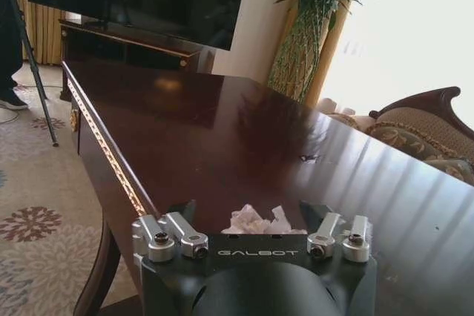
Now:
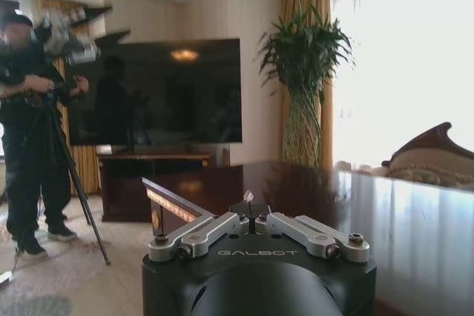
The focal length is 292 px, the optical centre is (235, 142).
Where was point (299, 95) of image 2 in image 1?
[308, 11]
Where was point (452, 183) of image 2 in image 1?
[435, 154]
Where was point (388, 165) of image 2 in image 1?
[375, 116]
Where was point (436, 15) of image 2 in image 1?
out of view
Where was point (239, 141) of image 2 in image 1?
[228, 48]
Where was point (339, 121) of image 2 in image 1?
[341, 55]
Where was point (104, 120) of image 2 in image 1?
out of view
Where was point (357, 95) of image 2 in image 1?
[370, 30]
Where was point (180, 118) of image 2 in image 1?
[166, 2]
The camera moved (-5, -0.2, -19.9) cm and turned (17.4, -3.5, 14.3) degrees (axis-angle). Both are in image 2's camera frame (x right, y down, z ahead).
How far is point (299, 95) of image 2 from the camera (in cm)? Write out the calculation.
Match in image 1: (308, 11)
Lens distortion: small
Corrected for the turn = (308, 11) rotated by (-17.4, 3.5, -14.3) degrees = (298, 91)
Disparity in y = 91 − 95 = -4 px, too small to triangulate
Depth ≈ 223.5 cm
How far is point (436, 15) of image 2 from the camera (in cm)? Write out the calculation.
Match in image 1: out of view, so can't triangulate
Depth ≈ 209.8 cm
